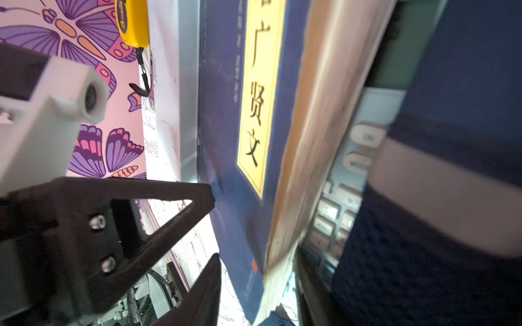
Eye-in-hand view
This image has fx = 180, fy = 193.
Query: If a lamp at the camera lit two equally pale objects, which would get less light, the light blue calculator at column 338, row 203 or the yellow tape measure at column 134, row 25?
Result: the yellow tape measure
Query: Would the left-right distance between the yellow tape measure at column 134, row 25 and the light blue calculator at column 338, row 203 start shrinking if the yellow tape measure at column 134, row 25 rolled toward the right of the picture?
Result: yes
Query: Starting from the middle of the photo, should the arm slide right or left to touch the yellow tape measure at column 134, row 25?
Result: left
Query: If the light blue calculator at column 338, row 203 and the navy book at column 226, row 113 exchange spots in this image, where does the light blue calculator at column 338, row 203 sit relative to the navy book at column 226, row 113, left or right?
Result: left
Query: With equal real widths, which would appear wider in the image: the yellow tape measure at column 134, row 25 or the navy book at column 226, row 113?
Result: the navy book
